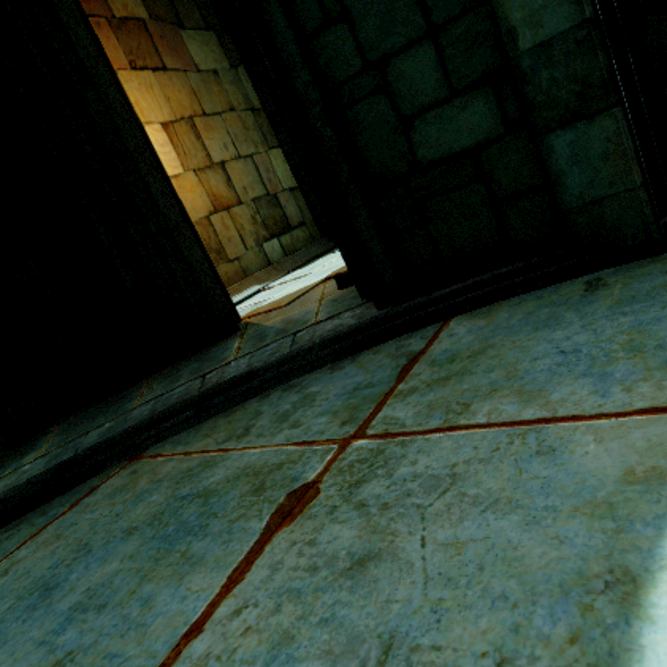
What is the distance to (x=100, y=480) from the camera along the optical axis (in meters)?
3.01

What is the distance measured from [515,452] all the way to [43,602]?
1.76 metres

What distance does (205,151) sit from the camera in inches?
315

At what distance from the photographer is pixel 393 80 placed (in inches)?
109

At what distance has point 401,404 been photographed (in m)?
2.14

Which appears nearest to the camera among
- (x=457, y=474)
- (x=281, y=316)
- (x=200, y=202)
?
(x=457, y=474)

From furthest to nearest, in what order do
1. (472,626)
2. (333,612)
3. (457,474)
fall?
(457,474) → (333,612) → (472,626)

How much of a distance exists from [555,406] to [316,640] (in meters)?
0.97

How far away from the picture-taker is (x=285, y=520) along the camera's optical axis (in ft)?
5.70

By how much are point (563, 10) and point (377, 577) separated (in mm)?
2444

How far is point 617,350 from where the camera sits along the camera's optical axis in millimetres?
1736

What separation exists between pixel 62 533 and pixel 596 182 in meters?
3.06

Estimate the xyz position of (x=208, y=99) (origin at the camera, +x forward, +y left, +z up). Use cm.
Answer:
(824, 199, 382)

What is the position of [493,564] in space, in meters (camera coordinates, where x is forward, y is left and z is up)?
(1.16, -0.37, -0.52)

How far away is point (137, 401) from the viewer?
4253mm

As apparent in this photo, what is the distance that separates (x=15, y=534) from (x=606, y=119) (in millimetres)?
3583

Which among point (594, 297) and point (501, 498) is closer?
point (501, 498)

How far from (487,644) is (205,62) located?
363 inches

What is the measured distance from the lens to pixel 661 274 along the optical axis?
2.15 meters

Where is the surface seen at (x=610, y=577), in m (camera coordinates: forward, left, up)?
(0.99, -0.55, -0.48)

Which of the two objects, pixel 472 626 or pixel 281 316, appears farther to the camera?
pixel 281 316

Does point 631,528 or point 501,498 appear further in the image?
point 501,498

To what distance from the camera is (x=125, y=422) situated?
3757 mm
